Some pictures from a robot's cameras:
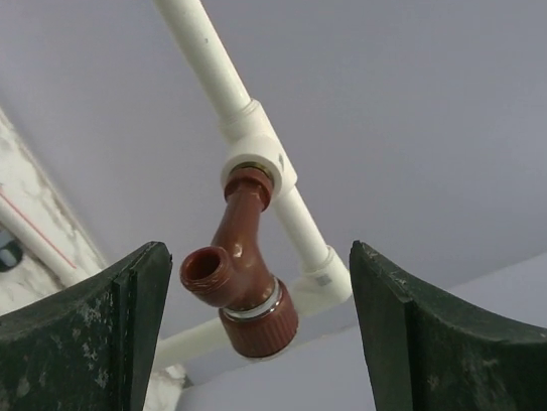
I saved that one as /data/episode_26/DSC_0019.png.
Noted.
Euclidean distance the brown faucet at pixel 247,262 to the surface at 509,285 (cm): 60.8
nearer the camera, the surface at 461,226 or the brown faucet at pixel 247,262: brown faucet at pixel 247,262
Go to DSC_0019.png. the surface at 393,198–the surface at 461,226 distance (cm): 12.3
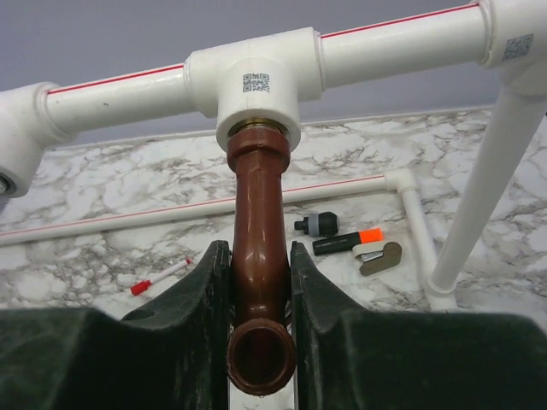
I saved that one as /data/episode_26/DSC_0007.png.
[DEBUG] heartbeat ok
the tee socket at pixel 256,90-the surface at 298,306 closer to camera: surface at 298,306
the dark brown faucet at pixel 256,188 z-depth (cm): 12.9
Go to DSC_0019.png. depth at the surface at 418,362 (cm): 7.7
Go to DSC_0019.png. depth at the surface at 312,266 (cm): 30.8
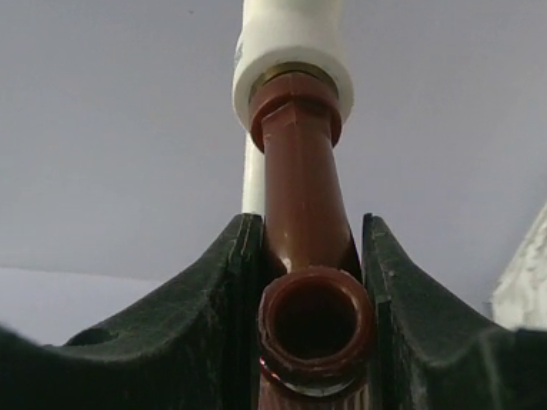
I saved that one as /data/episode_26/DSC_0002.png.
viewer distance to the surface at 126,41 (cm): 61.4
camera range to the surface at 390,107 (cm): 67.2
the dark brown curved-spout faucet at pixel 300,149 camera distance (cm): 13.9
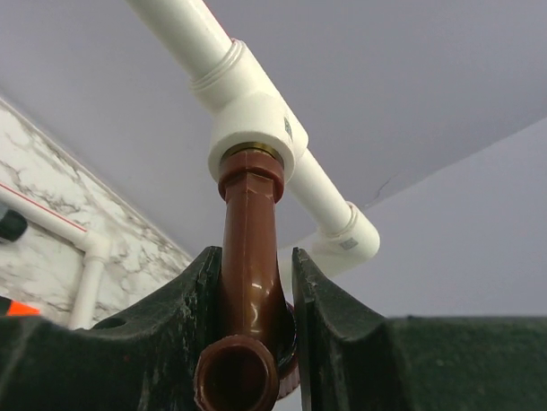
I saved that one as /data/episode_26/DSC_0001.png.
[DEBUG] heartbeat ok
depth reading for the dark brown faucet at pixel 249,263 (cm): 11.1
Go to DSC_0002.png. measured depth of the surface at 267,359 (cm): 10.1
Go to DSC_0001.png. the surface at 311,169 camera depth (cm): 20.4
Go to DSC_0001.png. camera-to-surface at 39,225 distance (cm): 47.1
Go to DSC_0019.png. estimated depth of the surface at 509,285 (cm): 62.7
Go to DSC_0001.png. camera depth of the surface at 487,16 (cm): 48.7
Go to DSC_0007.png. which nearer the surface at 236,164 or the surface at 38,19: surface at 236,164
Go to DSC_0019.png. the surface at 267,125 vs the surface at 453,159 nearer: surface at 267,125
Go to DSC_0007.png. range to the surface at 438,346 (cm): 3.1
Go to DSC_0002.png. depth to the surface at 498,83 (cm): 62.4
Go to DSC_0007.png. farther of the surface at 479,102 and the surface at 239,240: surface at 479,102
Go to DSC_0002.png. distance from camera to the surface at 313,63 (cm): 15.9
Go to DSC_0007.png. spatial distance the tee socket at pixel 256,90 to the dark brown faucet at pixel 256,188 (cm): 4.1
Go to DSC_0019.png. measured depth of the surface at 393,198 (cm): 62.5
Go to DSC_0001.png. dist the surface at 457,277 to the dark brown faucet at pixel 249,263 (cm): 48.3
